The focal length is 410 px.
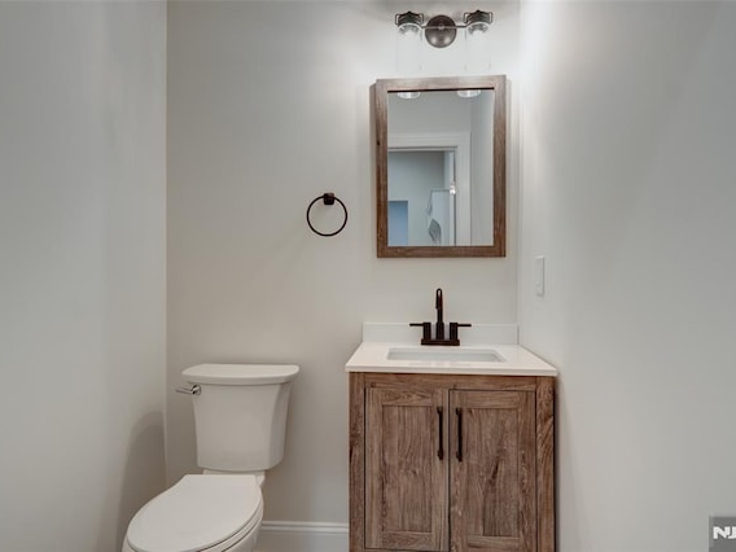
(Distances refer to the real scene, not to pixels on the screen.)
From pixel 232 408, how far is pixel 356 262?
2.67 feet

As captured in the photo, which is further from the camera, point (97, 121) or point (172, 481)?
point (172, 481)

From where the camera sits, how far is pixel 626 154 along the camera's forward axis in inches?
37.1

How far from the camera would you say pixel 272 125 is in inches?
75.1

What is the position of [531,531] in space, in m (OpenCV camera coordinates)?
(0.54, 0.85, 1.33)

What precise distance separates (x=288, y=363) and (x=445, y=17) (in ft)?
5.56

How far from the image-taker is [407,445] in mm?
1386

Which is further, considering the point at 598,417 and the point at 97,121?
the point at 97,121

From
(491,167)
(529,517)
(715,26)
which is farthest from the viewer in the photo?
(491,167)

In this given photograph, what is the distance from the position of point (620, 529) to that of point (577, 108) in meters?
1.15

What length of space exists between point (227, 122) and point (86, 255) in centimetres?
88

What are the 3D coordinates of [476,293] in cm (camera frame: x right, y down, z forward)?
(49, 8, 184)

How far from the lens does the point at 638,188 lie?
2.93ft

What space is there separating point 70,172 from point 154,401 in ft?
3.38

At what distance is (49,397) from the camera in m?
1.27

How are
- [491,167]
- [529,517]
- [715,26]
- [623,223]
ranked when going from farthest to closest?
[491,167] → [529,517] → [623,223] → [715,26]

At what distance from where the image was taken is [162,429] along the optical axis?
6.28ft

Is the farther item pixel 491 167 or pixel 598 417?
pixel 491 167

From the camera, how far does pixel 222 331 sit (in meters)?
1.92

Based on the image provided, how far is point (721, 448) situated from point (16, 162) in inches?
69.7

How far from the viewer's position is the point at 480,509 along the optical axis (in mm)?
1354

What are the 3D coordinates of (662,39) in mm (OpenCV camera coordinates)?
(600, -481, 812)

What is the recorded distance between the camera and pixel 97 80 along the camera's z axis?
148cm
